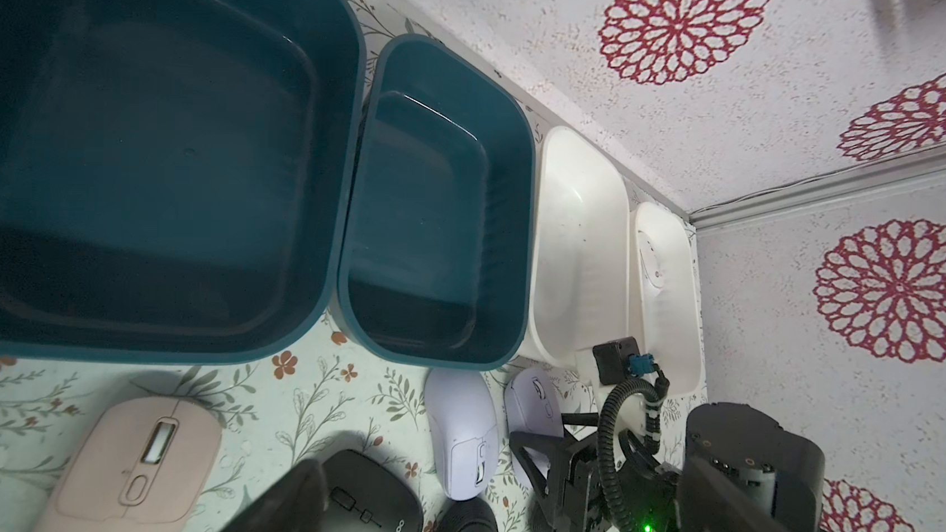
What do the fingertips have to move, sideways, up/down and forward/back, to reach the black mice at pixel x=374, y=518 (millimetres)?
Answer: left by 90, down by 172, forward by 93
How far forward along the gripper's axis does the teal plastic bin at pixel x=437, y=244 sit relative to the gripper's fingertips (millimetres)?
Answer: 269
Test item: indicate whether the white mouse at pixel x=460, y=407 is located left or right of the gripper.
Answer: left
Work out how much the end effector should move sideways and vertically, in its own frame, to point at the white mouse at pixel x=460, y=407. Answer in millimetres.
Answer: left by 39, down by 152
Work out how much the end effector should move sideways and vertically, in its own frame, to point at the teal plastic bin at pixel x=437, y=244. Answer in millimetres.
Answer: left by 66, down by 58
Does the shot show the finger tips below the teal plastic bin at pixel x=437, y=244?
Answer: yes
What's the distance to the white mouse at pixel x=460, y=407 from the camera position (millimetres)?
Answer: 313
